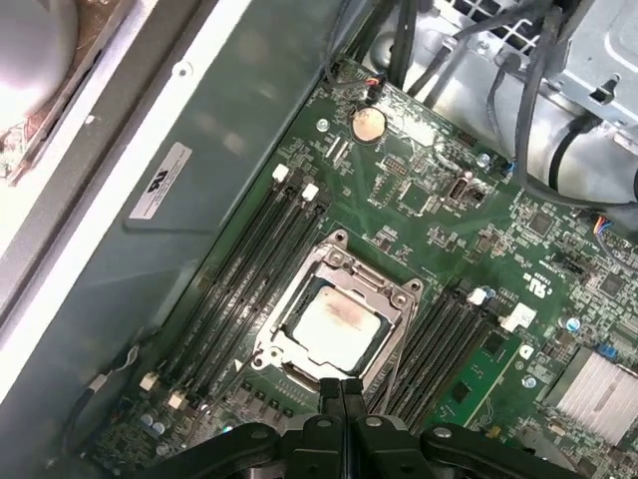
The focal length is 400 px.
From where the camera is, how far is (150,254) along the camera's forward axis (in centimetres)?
16.6

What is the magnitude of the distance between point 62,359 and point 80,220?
0.271 ft

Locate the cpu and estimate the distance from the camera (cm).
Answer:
[333, 323], 23.8 cm

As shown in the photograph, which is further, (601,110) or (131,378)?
(131,378)

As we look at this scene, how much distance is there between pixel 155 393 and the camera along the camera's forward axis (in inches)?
9.83

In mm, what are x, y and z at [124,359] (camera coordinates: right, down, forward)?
(-110, 66, 224)

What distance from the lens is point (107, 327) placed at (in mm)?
176

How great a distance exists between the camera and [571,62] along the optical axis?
15.9 centimetres

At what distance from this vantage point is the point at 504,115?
0.254 m

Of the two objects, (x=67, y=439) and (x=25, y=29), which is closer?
(x=67, y=439)

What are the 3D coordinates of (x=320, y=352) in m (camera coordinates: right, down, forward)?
(0.002, 0.066, 0.240)

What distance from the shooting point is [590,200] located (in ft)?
0.834

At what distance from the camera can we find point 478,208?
0.243m

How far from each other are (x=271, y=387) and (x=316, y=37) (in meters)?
0.201

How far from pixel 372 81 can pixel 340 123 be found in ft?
0.105

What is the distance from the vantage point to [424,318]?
0.802ft

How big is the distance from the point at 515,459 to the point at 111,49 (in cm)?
31.6

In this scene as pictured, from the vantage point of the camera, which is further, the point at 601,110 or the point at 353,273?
the point at 353,273

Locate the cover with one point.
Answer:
[371,277]
